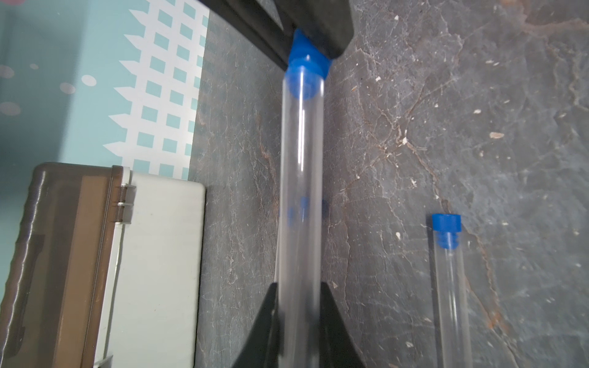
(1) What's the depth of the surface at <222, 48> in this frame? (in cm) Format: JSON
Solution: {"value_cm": 46.7}
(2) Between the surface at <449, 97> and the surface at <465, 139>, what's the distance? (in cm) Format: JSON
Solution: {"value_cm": 3.3}
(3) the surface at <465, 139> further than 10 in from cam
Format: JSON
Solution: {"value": false}
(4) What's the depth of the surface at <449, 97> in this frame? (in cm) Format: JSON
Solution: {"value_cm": 15.2}
